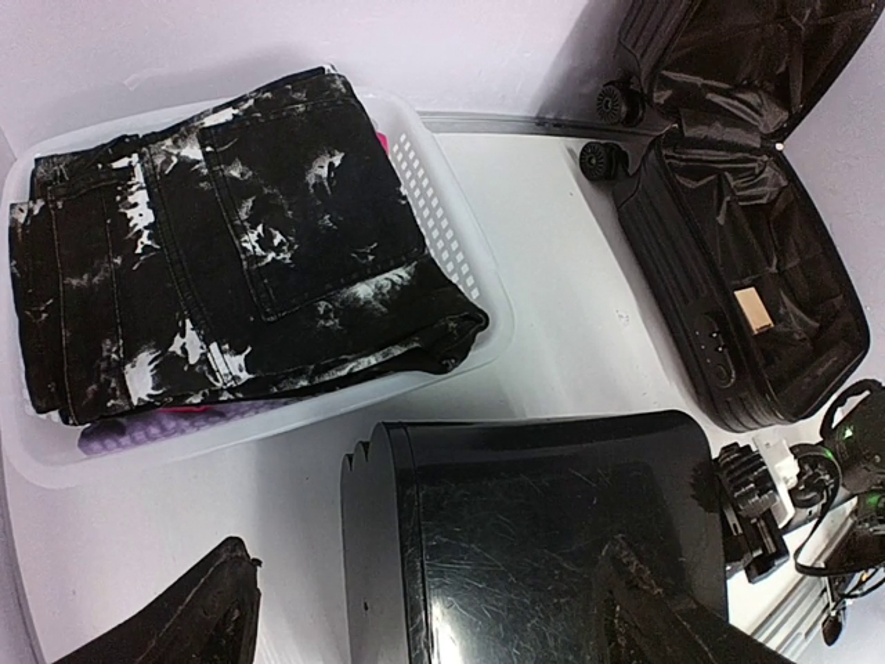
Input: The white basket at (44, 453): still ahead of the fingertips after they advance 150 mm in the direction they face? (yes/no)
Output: No
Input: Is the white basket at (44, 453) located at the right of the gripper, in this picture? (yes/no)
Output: No
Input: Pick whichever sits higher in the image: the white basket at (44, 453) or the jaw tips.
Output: The white basket at (44, 453)
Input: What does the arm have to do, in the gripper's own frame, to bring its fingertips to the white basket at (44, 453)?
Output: 223 mm left / 67 mm down / 91 mm forward
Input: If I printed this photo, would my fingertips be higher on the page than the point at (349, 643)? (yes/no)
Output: Yes
